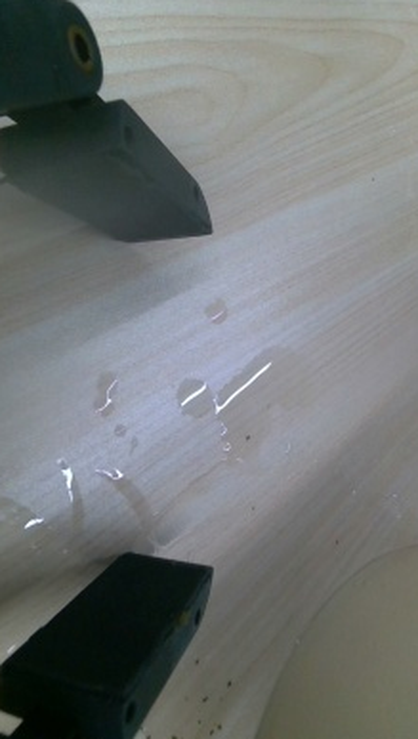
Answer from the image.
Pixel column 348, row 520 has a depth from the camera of 14.1 centimeters.
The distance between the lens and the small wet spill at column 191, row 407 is 11.2 centimeters.
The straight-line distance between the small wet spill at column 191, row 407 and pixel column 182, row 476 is 1.8 centimeters.
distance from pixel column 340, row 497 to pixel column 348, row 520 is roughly 0.9 centimeters
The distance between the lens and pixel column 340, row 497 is 13.9 centimeters.
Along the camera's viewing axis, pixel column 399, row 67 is 15.4 centimeters out.
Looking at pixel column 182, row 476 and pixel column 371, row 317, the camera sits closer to pixel column 182, row 476.
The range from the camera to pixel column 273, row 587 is 12.6 centimeters.
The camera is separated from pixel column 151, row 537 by 10.7 centimeters.
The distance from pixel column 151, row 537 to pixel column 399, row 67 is 18.6 centimeters.
